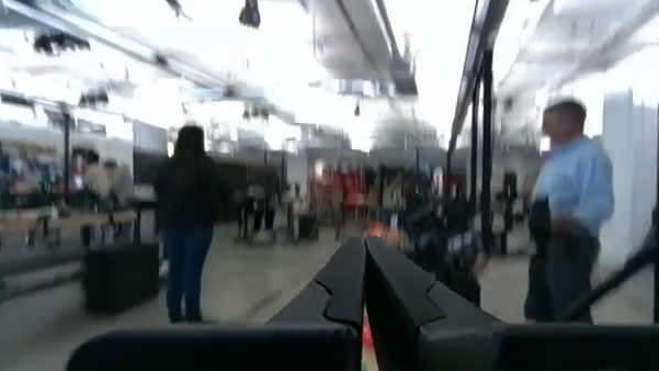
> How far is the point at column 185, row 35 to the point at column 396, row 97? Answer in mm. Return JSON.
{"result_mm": 2818}
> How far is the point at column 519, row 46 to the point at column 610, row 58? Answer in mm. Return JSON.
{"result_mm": 864}
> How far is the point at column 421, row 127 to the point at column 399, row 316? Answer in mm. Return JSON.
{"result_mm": 5197}
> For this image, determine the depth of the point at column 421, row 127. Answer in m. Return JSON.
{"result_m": 5.030}
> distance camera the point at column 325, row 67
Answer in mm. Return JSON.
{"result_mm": 4697}
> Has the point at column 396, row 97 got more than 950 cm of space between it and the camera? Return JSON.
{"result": false}
